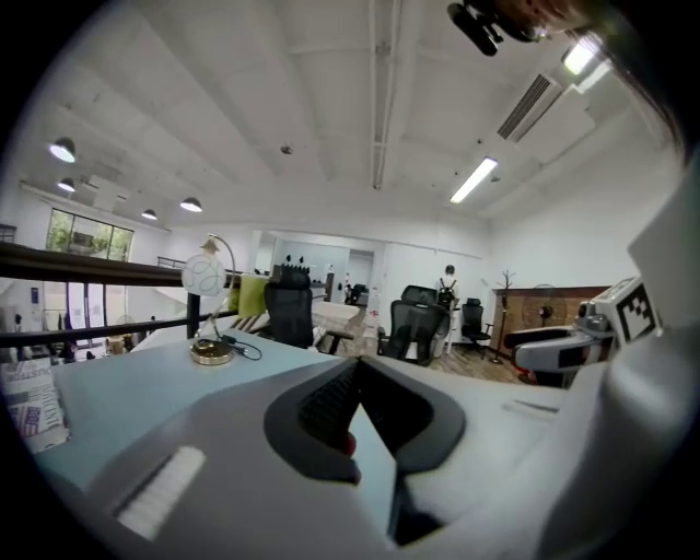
Using depth, how far is the spot at pixel (382, 232) from the spot at pixel (302, 163)? Use m. Leave out the unit. Answer: 2.40
How far off is the spot at pixel (394, 322) from whoever took this picture? Use m. Leave out the unit. Answer: 1.47
Need the farther of the spot at pixel (302, 163) and the spot at pixel (273, 240) from the camera. Answer: spot at pixel (273, 240)
How far does the spot at pixel (345, 221) lie from the point of view of this shot? Use m. Leave out the unit. Answer: 3.73
How far off is the spot at pixel (385, 282) from whoever took this picture? Use m. Leave out the unit. Answer: 3.65
Checking: how far is the spot at pixel (382, 232) from my camera right now? Use m. Leave out the unit. Answer: 3.65
